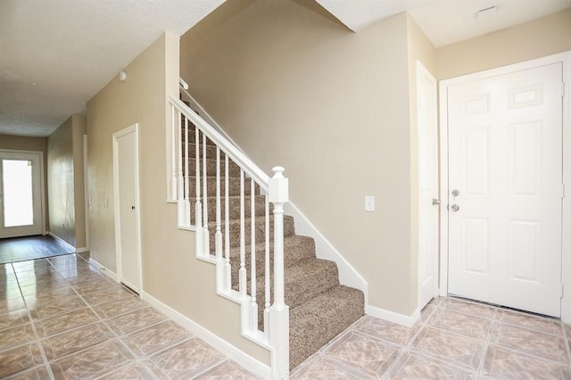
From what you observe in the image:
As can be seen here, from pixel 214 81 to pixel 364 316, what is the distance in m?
3.41

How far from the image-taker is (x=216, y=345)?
2.08 m

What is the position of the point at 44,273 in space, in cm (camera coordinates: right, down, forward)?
(-324, 112, 396)

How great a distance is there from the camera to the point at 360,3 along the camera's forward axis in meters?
2.14

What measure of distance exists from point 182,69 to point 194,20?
2.51m

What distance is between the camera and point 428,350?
200cm

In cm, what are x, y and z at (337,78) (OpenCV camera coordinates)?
(47, -101, 266)

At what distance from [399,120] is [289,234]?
1.42 m

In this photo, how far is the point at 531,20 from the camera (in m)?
2.41

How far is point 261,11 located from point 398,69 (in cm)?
193

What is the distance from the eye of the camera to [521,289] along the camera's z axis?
2531mm

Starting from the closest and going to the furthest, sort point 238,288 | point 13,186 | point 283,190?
point 283,190 → point 238,288 → point 13,186

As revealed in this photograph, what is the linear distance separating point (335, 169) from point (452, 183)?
3.86ft

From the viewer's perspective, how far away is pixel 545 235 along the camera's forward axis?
2.42 metres

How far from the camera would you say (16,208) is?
693cm

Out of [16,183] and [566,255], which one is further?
[16,183]

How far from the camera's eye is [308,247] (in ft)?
9.09

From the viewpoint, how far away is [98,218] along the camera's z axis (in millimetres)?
4168

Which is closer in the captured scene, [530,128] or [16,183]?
[530,128]

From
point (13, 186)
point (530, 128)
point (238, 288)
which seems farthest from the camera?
point (13, 186)

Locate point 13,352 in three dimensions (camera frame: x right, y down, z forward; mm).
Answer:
(-1895, 1136, 2062)

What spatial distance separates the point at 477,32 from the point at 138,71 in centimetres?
323

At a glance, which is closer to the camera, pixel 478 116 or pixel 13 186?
pixel 478 116
